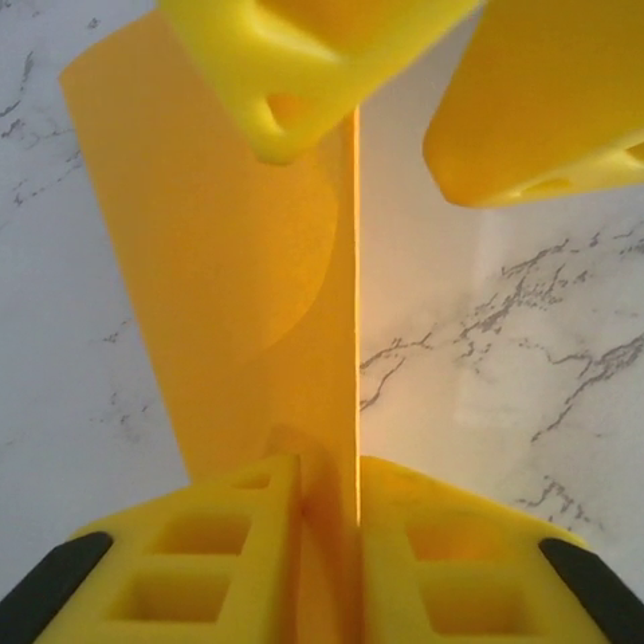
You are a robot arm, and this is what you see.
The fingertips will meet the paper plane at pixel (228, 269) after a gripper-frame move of 2.2 centimetres left, 2.5 centimetres up and 3.9 centimetres forward.
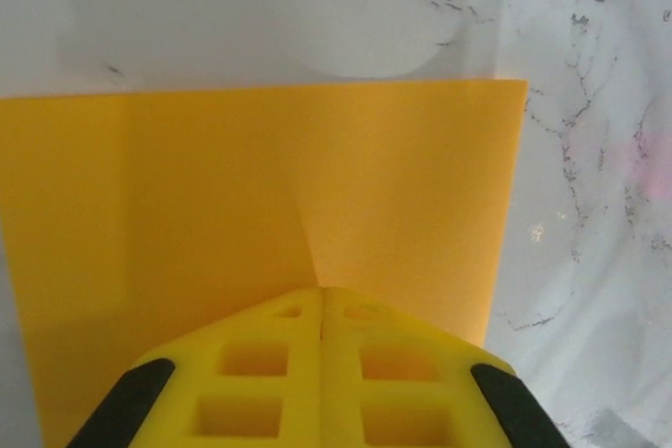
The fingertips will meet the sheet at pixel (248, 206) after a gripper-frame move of 1.2 centimetres left, 2.9 centimetres up and 0.4 centimetres back.
